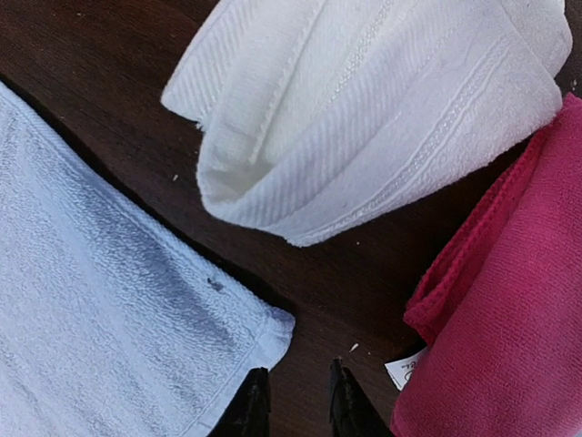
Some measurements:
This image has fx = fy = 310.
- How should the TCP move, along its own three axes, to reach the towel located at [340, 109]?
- 0.9 cm to the right, 8.2 cm up and 1.3 cm forward
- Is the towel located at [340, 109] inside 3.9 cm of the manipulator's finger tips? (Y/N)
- N
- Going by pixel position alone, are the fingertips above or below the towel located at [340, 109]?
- below
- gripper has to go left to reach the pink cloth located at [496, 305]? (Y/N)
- N
